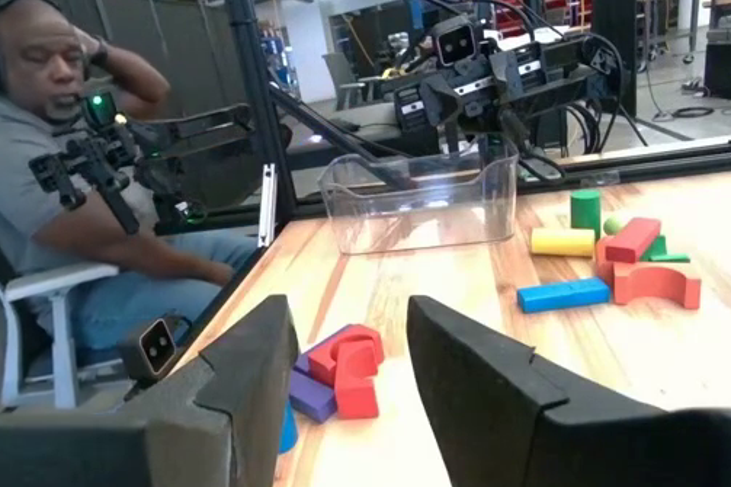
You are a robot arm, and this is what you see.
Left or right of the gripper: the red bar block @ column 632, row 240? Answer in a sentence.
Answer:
To grasp the red bar block @ column 632, row 240, the jaws have to slide right.
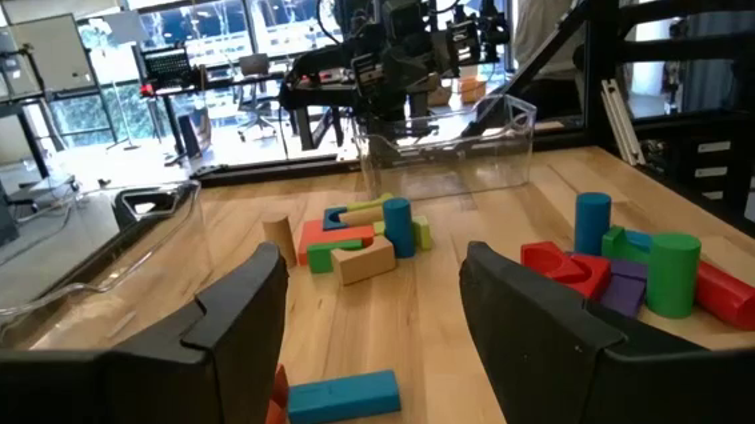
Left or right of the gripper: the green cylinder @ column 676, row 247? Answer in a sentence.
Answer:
To grasp the green cylinder @ column 676, row 247, the jaws have to slide right.
